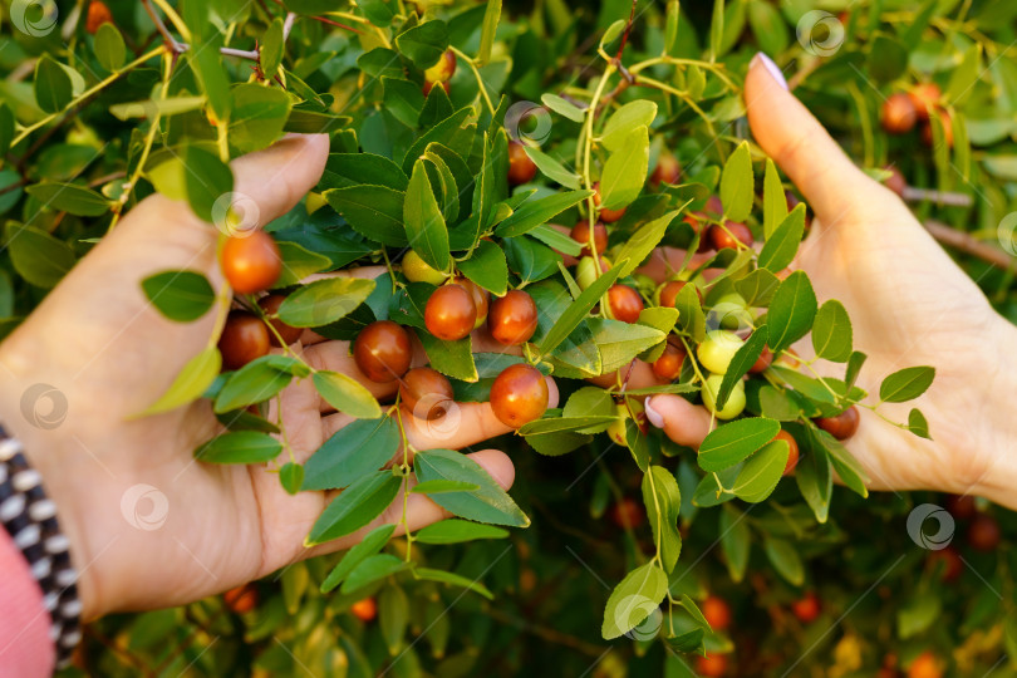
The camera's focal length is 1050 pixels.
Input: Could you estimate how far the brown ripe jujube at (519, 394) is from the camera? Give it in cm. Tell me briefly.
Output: Depth: 30.1cm.
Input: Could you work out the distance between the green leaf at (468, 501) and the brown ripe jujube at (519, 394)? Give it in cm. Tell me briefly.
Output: About 3.3cm.
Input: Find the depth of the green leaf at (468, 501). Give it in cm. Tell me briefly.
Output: About 29.8cm from the camera.
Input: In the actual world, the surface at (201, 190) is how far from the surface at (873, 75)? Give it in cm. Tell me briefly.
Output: Estimated: 30.7cm.
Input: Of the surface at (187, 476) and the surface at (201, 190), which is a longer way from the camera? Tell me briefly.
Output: Farther: the surface at (187, 476)
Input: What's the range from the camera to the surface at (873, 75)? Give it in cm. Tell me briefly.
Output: About 44.6cm.
